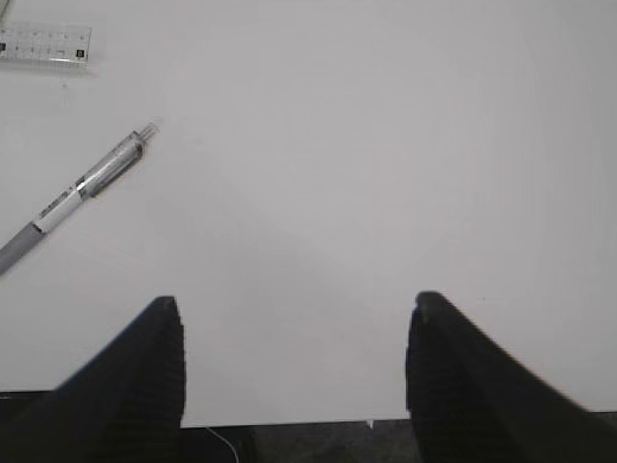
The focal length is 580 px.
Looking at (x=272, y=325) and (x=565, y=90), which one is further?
(x=565, y=90)

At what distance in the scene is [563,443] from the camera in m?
0.071

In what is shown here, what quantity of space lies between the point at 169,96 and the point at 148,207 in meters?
0.076

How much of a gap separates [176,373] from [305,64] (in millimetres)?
317

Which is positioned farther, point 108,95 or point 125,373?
point 108,95

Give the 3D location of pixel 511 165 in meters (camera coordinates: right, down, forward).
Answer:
(0.139, -0.045, 0.399)

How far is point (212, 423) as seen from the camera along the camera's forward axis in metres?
0.369

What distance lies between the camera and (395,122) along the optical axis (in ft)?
1.297

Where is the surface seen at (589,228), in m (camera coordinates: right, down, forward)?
(0.189, -0.002, 0.399)

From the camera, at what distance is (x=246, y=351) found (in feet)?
1.230

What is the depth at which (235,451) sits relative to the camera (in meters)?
1.047

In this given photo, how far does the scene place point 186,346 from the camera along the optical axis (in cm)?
37.2

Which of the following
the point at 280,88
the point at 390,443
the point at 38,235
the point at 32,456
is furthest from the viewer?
the point at 390,443

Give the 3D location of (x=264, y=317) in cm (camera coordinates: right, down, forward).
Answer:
(-2.9, 5.5, 37.7)

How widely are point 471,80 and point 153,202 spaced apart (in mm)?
232

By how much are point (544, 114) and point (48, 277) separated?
13.64 inches

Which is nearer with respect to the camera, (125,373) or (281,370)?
(125,373)

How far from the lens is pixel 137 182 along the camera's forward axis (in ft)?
1.241

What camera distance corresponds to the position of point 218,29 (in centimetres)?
39.2

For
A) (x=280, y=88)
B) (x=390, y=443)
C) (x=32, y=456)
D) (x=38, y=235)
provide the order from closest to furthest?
1. (x=32, y=456)
2. (x=38, y=235)
3. (x=280, y=88)
4. (x=390, y=443)

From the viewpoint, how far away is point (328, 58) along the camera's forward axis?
0.396 meters

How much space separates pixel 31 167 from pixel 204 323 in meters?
0.150

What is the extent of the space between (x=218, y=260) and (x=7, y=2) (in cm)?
22.6
